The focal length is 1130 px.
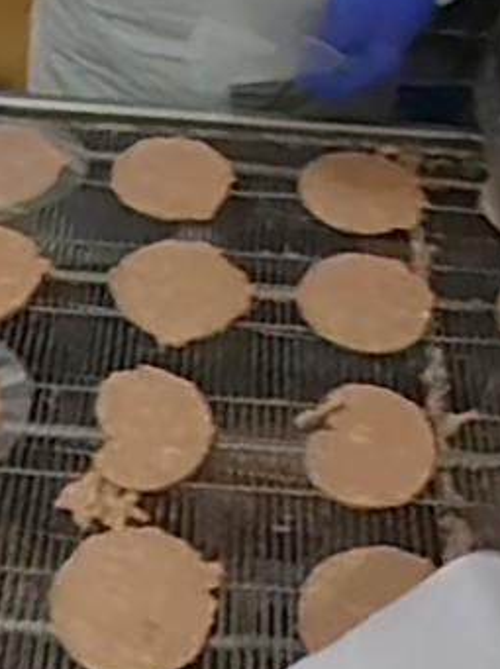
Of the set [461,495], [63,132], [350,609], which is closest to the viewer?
[350,609]

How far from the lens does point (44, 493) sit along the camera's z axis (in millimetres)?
662

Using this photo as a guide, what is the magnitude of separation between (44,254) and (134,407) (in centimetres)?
14.9

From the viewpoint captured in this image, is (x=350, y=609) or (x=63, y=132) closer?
(x=350, y=609)

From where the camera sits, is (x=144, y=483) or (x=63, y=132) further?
(x=63, y=132)

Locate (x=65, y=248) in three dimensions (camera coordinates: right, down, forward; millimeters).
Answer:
(-129, -61, 784)

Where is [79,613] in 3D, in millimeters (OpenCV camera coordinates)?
(-91, 148, 603)

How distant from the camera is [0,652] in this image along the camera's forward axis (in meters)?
0.595

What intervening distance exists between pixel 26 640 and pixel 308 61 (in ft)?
1.517

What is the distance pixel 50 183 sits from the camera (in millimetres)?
823

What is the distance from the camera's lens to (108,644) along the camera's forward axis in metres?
0.593

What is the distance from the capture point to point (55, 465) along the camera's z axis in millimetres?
673

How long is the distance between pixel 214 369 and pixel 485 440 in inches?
6.82

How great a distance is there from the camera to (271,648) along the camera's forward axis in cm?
61.0

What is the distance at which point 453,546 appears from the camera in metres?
0.660

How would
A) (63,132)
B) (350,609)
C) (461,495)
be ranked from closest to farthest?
(350,609)
(461,495)
(63,132)

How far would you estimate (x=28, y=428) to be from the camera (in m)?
0.688

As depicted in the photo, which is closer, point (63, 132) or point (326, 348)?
point (326, 348)

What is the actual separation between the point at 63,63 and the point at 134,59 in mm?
87

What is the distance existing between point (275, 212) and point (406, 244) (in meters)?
0.099

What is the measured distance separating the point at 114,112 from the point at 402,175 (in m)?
0.231

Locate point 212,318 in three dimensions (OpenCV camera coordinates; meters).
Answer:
(-0.025, -0.011, 0.751)

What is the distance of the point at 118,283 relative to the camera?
0.773 metres
